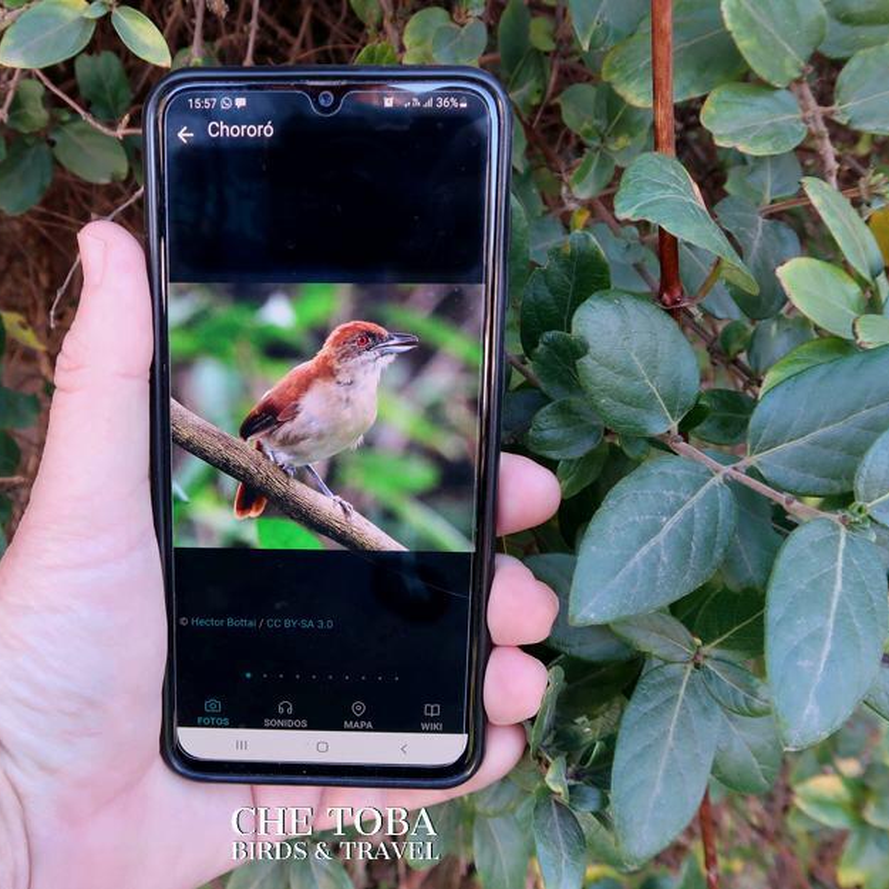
The phone case at (485,407) width?
[a] 0.161 meters
[b] 0.690 meters
[c] 0.078 meters
[d] 0.333 meters
c
how long the phone case at (485,407) is?
[a] 0.074 meters
[b] 0.163 meters
[c] 0.110 meters
b
From end to end, how long is the black smartphone at (327,416)?
[a] 0.248 meters
[b] 0.165 meters
[c] 0.110 meters
b
